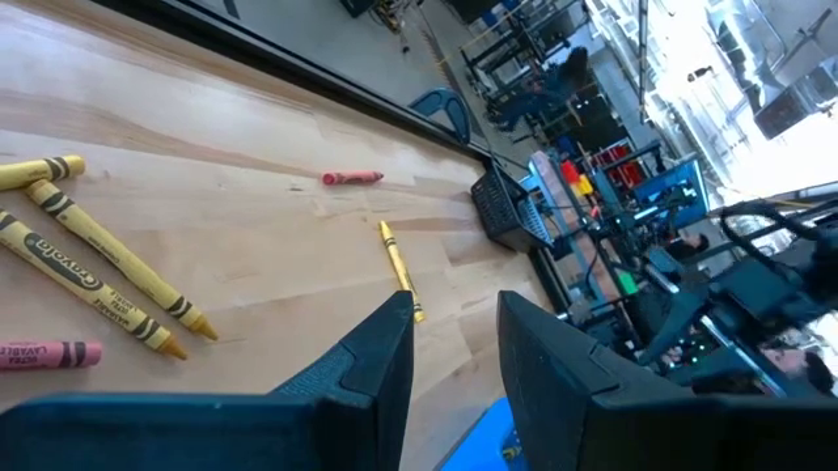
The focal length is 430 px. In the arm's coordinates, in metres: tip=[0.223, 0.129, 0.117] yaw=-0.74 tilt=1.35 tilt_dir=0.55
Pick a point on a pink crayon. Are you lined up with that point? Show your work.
Pink crayon: pixel (24, 355)
Spot straight below the gripper: (172, 453)
Offset right in the image: about -0.062 m
Offset up in the image: about 0.008 m
Image right, in the arm's axes = (cos(yaw), sin(yaw)) = (cos(-0.74), sin(-0.74)) = (0.738, -0.674)
Image up, in the arm's axes = (-sin(yaw), cos(yaw)) = (0.674, 0.738)
Move = offset right * image right + offset up * image up = -0.062 * (0.738, -0.674) + 0.008 * (0.674, 0.738) = (-0.040, 0.048) m
Target = tip + move = (0.223, 0.129) + (-0.040, 0.048) = (0.183, 0.177) m
Length of the move = sqrt((-0.040)^2 + 0.048^2) = 0.062 m
Lined up (within 0.02 m)? 0.062 >= 0.02, so no
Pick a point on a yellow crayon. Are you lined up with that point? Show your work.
Yellow crayon: pixel (45, 194)
Spot straight below the gripper: (172, 453)
Offset right in the image: about -0.093 m
Offset up in the image: about 0.065 m
Image right, in the arm's axes = (cos(yaw), sin(yaw)) = (cos(-0.74), sin(-0.74)) = (0.738, -0.674)
Image up, in the arm's axes = (-sin(yaw), cos(yaw)) = (0.674, 0.738)
Move = offset right * image right + offset up * image up = -0.093 * (0.738, -0.674) + 0.065 * (0.674, 0.738) = (-0.025, 0.111) m
Target = tip + move = (0.223, 0.129) + (-0.025, 0.111) = (0.198, 0.240) m
Length of the move = sqrt((-0.025)^2 + 0.111^2) = 0.114 m
Lined up (within 0.02 m)? 0.114 >= 0.02, so no
